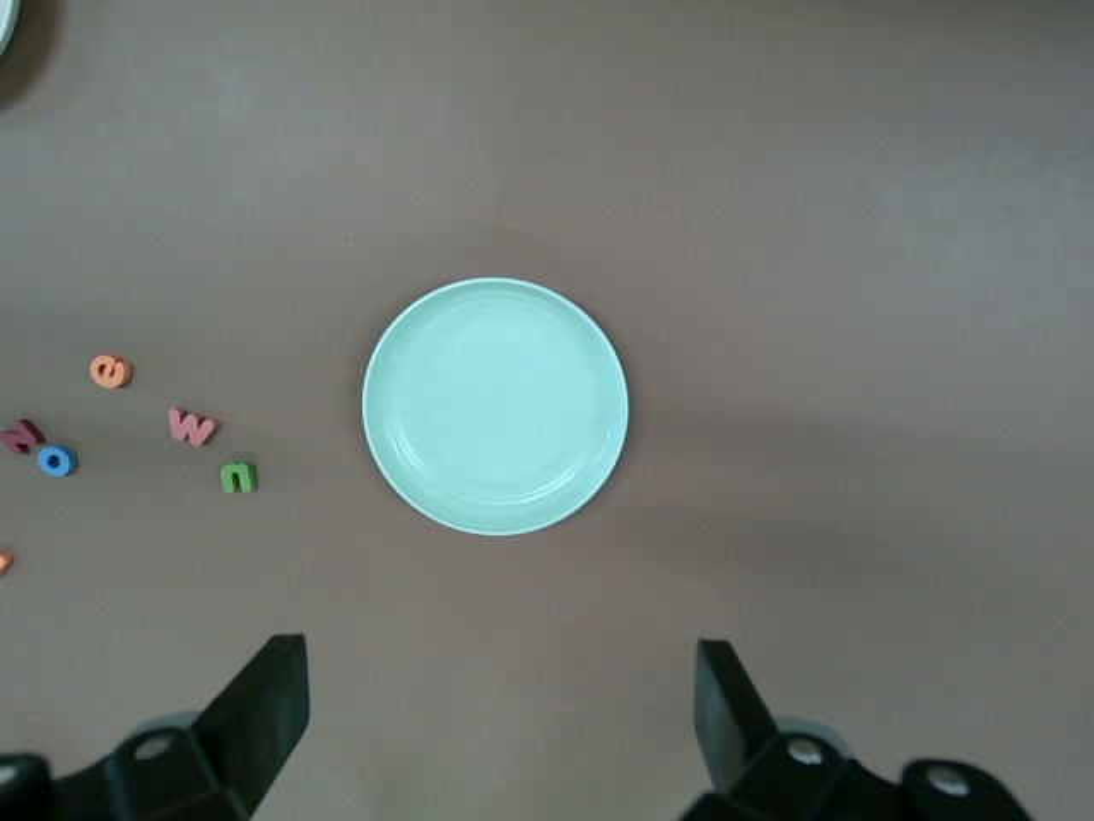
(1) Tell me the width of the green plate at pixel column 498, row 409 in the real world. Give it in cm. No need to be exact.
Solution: 20 centimetres.
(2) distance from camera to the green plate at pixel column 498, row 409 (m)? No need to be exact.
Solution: 0.52 metres.
